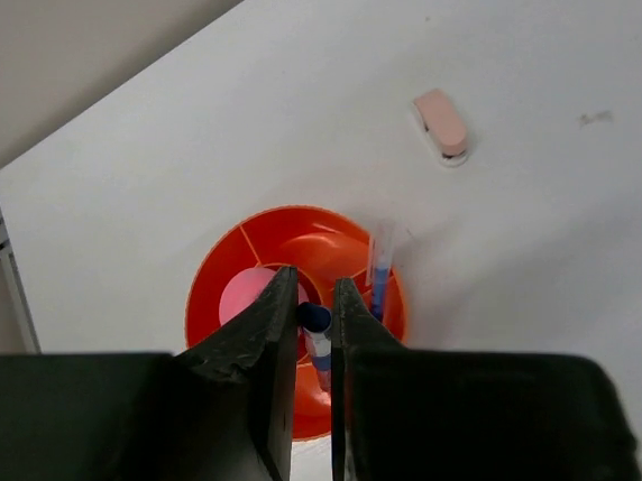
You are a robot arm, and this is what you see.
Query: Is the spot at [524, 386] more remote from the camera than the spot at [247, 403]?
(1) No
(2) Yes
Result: 1
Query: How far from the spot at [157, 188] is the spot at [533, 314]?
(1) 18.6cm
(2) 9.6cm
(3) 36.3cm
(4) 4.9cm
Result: 3
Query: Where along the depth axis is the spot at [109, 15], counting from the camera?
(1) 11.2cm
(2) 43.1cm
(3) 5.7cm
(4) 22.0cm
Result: 2
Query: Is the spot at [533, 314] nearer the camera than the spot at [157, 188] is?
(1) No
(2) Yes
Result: 2
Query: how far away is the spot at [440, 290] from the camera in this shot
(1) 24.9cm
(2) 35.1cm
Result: 2
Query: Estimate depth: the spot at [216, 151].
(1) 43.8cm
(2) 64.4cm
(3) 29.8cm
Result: 1
